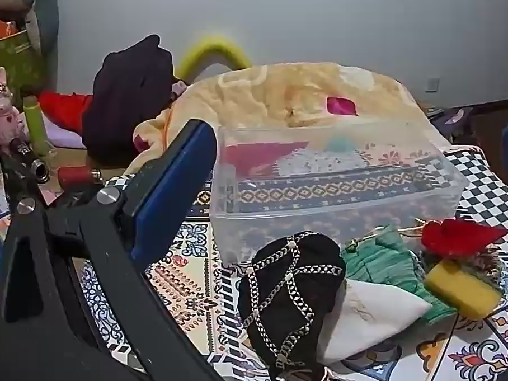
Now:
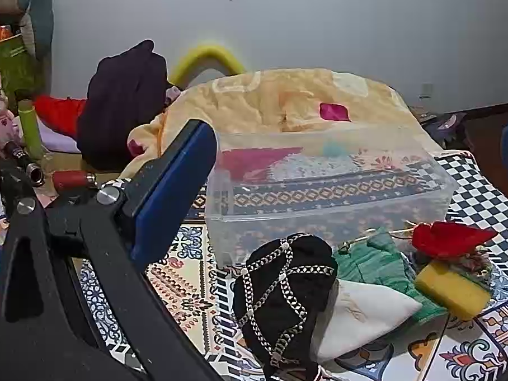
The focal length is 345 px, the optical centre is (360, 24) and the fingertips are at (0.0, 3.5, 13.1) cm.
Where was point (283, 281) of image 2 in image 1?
[290, 281]
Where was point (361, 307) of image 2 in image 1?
[368, 308]
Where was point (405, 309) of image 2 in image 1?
[414, 310]
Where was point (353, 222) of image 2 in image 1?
[360, 219]
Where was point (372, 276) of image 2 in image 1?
[381, 275]
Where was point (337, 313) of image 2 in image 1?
[344, 313]
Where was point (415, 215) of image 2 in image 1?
[423, 212]
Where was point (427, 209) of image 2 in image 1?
[435, 206]
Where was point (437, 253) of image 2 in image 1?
[447, 252]
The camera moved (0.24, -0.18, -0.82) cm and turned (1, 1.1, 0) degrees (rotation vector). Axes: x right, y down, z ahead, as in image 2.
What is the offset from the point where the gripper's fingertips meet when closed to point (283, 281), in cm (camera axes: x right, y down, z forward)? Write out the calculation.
In image 1: (290, 281)
Lens distortion: too large to triangulate
Depth ≈ 19.4 cm
Right of the camera ≈ -5.5 cm
Down from the camera ≈ 18.7 cm
From the fingertips = (right, down, depth) - fingertips = (-5.5, 18.7, 19.4) - (0.0, 3.5, 13.1) = (-5.5, 15.2, 6.3) cm
Between the fingers? no
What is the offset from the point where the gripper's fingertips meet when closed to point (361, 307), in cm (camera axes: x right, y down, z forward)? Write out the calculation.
In image 1: (368, 308)
Lens distortion: too large to triangulate
Depth ≈ 19.5 cm
Right of the camera ≈ 0.1 cm
Down from the camera ≈ 21.4 cm
From the fingertips = (right, down, depth) - fingertips = (0.1, 21.4, 19.5) - (0.0, 3.5, 13.1) = (0.1, 17.9, 6.4) cm
Between the fingers? no
